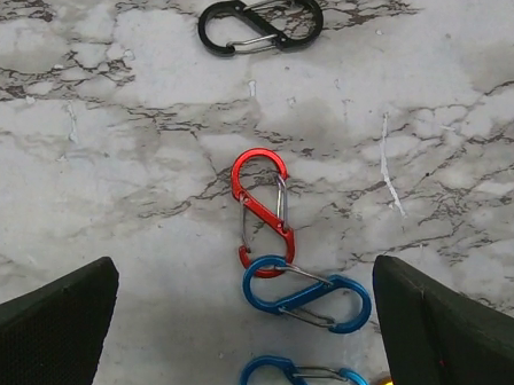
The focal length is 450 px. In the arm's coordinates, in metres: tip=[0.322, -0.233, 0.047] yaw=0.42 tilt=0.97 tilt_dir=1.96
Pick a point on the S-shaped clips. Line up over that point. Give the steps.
S-shaped clips: pixel (303, 303)
Where the gripper would land: (244, 265)
Error right in the image ≈ 0.023 m
Error up in the image ≈ -0.015 m
Image right, in the arm's axes = (cos(yaw), sin(yaw)) = (cos(0.42), sin(0.42)) = (0.913, 0.408)
Image up, in the arm's axes = (-sin(yaw), cos(yaw)) = (-0.408, 0.913)
Move = error right × image right + error up × image up = 0.023 × (0.913, 0.408) + (-0.015) × (-0.408, 0.913) = (0.027, -0.004) m
Goal = tip + move = (0.322, -0.233) + (0.027, -0.004) = (0.349, -0.237) m
Length of the move = √(0.027² + (-0.004)²) = 0.027 m
Lined up already (within 0.02 m)? 0.027 ≥ 0.02, so no
